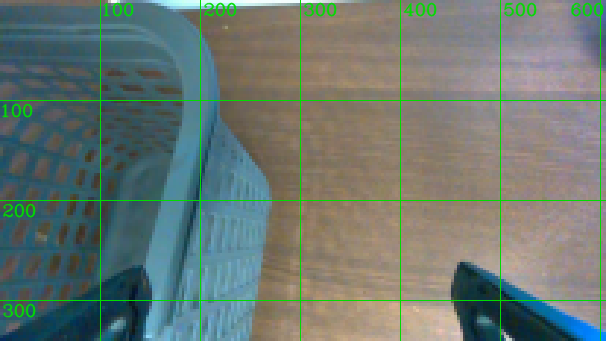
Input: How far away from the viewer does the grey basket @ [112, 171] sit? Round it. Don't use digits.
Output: forty-three centimetres
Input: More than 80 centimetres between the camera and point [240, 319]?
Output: no
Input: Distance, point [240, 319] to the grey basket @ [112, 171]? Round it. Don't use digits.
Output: twenty-seven centimetres
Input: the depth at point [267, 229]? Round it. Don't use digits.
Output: forty-two centimetres
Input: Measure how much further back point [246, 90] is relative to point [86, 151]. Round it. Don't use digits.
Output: eleven centimetres
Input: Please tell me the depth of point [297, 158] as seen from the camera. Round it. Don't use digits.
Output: forty-four centimetres
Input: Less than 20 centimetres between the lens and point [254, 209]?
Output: no
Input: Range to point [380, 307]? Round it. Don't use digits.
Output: thirty-seven centimetres
